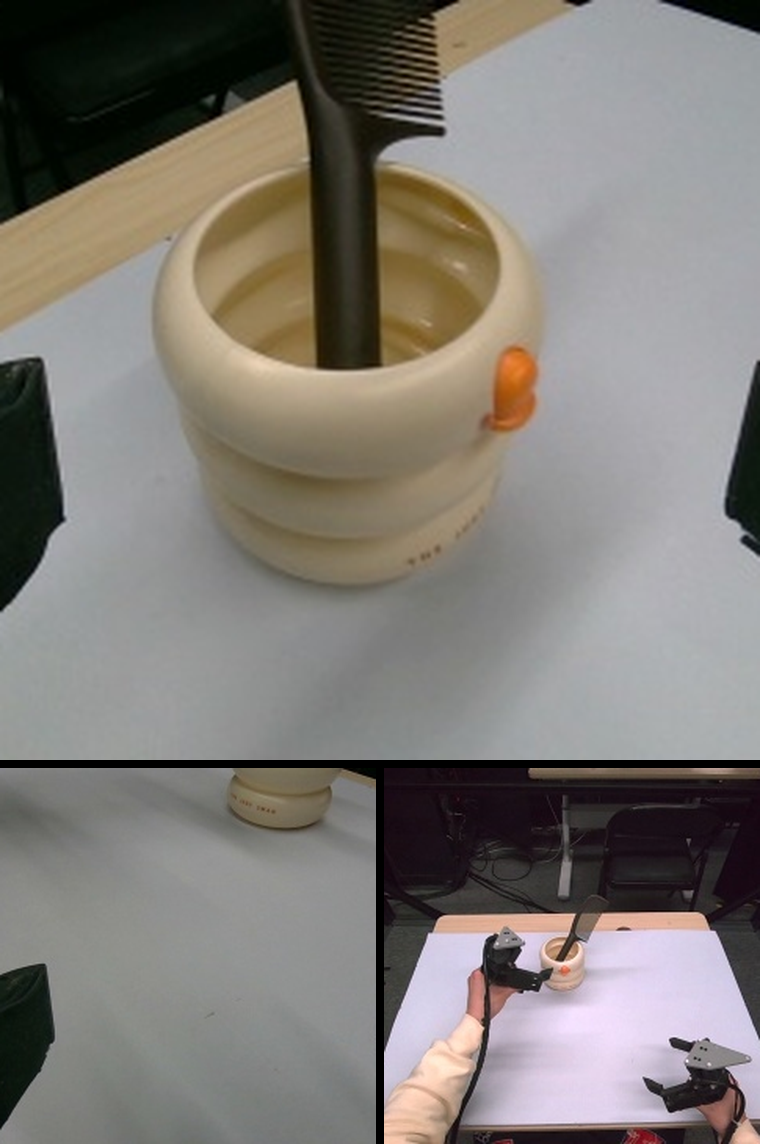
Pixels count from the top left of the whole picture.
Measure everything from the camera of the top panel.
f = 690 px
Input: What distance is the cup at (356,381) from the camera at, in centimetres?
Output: I'd say 15.2 cm.
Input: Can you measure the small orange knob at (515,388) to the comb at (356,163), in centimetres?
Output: Looks like 7.5 cm.
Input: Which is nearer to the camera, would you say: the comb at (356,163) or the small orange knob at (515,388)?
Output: The small orange knob is nearer the lens.
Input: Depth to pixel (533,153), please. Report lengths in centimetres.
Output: It's about 37.5 cm away.
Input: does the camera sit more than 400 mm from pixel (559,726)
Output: Nope
